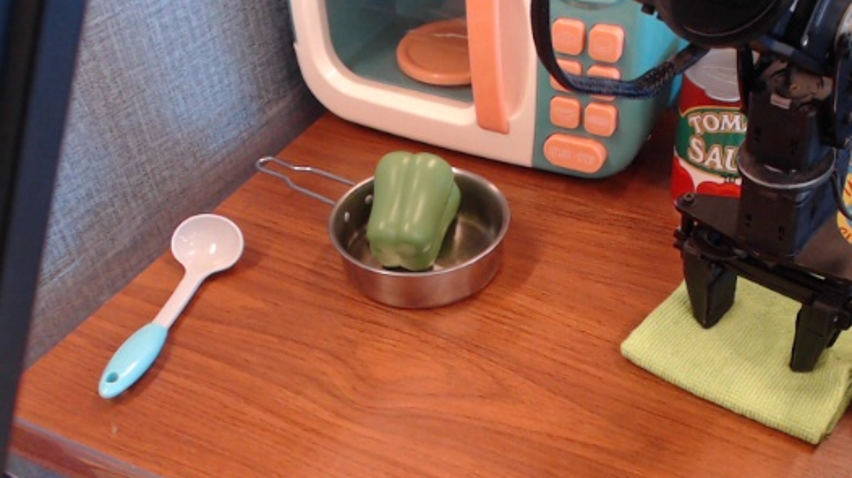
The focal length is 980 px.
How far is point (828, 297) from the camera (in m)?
0.440
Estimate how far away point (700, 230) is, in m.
0.473
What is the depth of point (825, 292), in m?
0.442
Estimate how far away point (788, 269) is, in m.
0.459
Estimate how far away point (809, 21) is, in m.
0.336
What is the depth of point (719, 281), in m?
0.490
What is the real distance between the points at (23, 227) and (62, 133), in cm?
1.5
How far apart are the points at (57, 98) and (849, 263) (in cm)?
36.0
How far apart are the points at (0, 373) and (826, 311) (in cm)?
36.0
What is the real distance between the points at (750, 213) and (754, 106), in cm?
5.4
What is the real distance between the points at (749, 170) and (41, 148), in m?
0.320
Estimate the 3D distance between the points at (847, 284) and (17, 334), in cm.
36.7
